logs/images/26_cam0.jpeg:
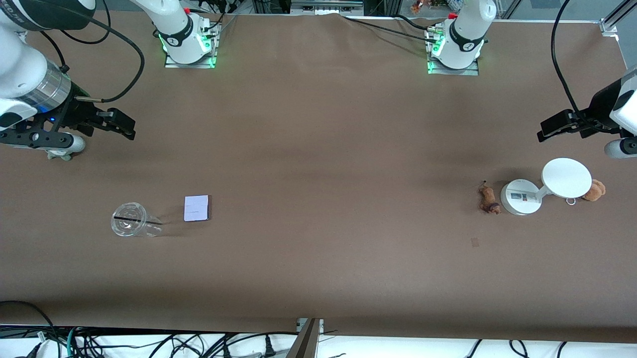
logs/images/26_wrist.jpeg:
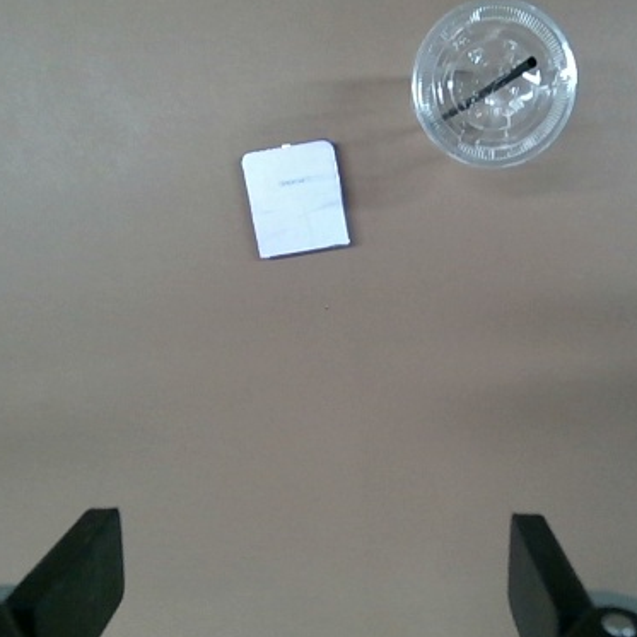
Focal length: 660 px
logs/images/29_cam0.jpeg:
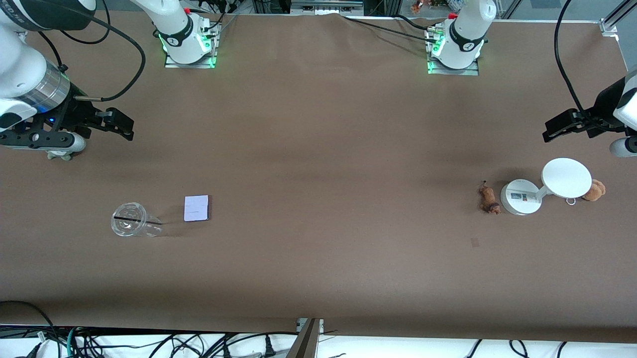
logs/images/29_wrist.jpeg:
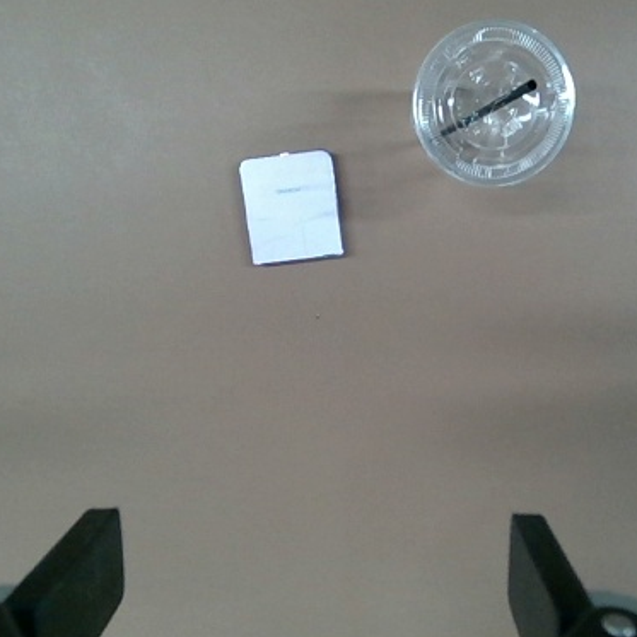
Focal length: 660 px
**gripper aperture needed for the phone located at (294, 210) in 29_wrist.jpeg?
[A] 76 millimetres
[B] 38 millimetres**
A

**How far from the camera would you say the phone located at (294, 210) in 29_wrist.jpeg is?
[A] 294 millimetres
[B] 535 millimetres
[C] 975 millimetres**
B

